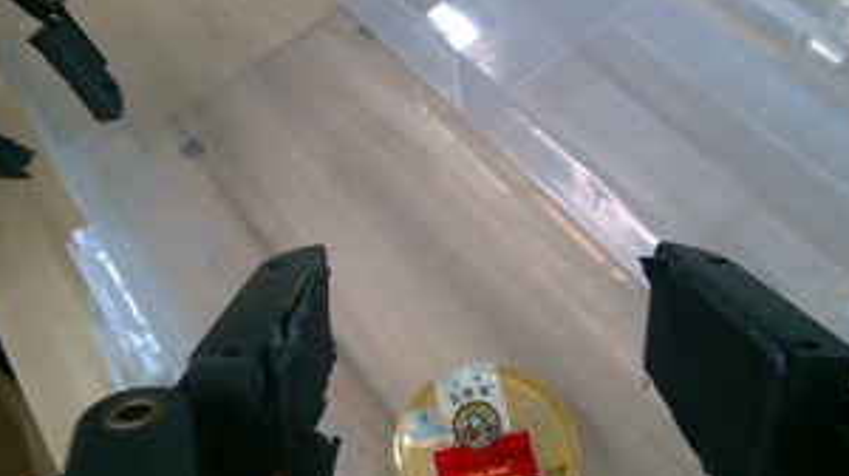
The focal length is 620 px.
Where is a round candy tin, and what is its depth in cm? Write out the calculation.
Pixel: (485, 446)
Edges: (397, 463), (578, 463)
Apparent span = 578 - 397 = 181 px
Actual span ≈ 6.5 cm
Depth = focal length · actual span / apparent span = 620 · 6.5 / 181 = 22.3 cm
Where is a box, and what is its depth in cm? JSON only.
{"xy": [723, 77], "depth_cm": 31.1}
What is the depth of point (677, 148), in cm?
29.7
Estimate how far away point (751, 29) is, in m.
0.321
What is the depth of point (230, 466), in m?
0.070
